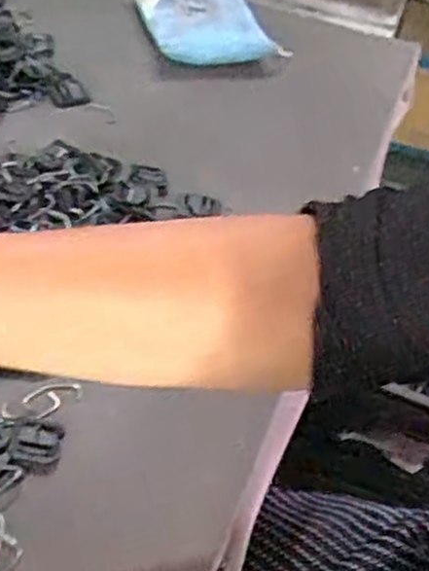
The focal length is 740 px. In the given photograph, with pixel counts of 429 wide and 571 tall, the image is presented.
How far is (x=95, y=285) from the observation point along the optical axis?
0.982 ft

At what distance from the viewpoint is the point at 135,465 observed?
1.419 feet

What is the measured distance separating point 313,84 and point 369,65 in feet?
0.223

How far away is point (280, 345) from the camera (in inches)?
13.06

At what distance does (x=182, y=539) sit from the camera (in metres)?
0.403

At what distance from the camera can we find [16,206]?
1.852 ft

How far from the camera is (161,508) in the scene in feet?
1.357

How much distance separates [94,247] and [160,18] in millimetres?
544

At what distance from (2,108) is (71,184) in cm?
14.3

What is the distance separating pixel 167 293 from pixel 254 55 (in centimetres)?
54.1

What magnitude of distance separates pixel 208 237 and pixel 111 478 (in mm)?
176

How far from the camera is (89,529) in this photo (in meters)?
0.397

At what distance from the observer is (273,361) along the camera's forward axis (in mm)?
334

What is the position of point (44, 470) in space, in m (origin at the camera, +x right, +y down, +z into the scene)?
(-0.100, 0.108, 0.418)

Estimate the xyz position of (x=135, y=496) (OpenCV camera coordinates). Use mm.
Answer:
(-46, 123, 417)

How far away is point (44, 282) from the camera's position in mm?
289

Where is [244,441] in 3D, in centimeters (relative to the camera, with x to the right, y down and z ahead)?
(1.8, 9.6, 45.1)

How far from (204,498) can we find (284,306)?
15.3 centimetres
